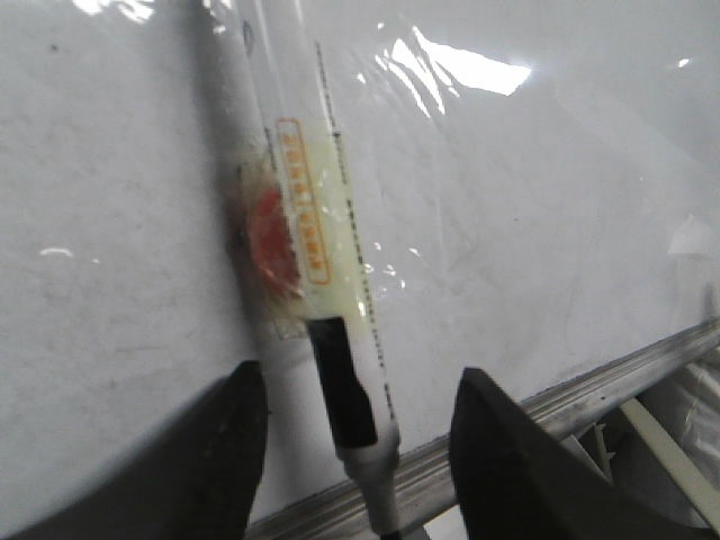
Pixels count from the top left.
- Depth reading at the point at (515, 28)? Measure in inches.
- Its depth is about 8.6 inches.
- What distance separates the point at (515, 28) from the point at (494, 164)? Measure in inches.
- 2.3 inches or so.
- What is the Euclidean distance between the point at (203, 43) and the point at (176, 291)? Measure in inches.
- Estimated: 2.1 inches.
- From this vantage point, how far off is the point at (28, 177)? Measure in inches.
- Its depth is about 3.9 inches.
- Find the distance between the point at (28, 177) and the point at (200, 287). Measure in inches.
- I get 1.5 inches.
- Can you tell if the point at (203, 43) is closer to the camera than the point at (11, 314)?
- no
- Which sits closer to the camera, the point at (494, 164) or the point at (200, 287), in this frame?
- The point at (200, 287) sits closer.
